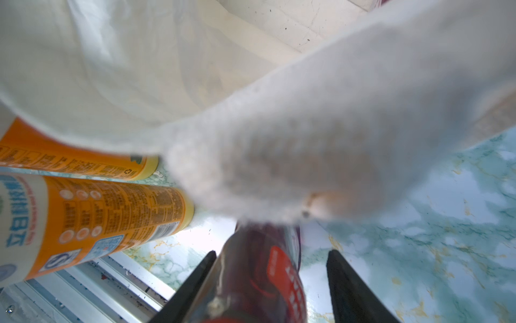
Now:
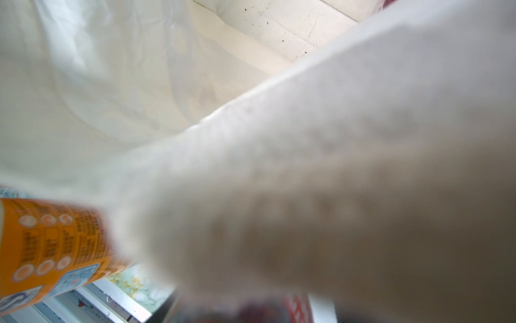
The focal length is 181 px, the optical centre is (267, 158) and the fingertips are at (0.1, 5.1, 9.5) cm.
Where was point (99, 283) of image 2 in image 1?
[119, 258]
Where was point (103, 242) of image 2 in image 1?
[127, 217]
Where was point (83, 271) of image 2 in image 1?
[112, 240]
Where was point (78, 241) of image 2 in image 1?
[107, 214]
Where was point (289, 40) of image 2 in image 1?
[292, 27]
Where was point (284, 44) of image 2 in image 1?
[287, 32]
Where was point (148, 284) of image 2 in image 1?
[163, 259]
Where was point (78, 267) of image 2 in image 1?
[108, 236]
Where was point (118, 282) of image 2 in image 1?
[136, 258]
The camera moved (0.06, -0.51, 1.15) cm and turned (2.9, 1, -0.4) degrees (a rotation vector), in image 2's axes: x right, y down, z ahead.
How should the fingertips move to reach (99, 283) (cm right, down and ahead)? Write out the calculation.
In image 1: (119, 258)
Lens distortion: small, but non-square pixels can throw off triangulation
Estimated depth ≈ 20.8 cm
Right of the camera ≈ -19.5 cm
Down from the camera ≈ 13.5 cm
From the fingertips = (right, down, depth) - fingertips = (-19.5, 13.5, 20.8) - (0.1, 5.1, 9.5) = (-19.6, 8.4, 11.3) cm
Between the fingers? no
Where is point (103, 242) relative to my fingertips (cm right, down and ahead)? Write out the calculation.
In image 1: (127, 217)
Lens distortion: small
With the camera's turn undone = (127, 217) rotated by (-2.9, -1, 0.4) degrees = (119, 227)
Disparity in x = 119 - 103 = 16 px
Pixels from centre = 119 - 267 = -148 px
Depth = (focal length · move right - pixels from centre · move ahead) / disparity = (181 · 0.06 - (-148) · 1.15) / 16 = (10.86 - (-170.2)) / 16 = 181.06 / 16 = 11.3 cm
Right of the camera ≈ -10.4 cm
Down from the camera ≈ 5.0 cm
From the fingertips = (right, down, depth) - fingertips = (-10.4, 5.0, 11.3) - (0.1, 5.1, 9.5) = (-10.5, -0.1, 1.8) cm
Between the fingers? no
